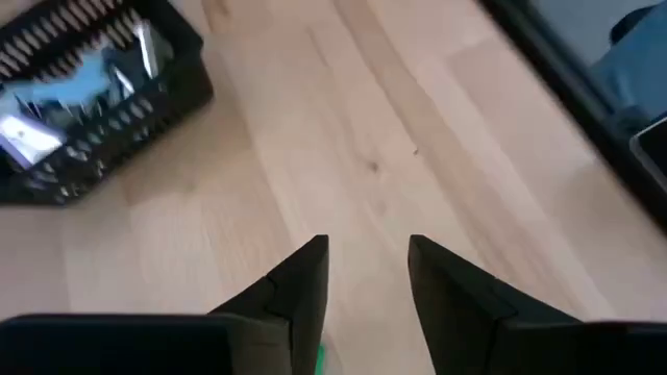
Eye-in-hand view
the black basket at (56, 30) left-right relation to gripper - Left
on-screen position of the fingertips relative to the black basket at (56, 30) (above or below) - Below
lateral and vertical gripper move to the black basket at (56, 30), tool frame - 20.2 cm to the left, then 8.1 cm up
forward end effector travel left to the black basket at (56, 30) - 15.5 cm
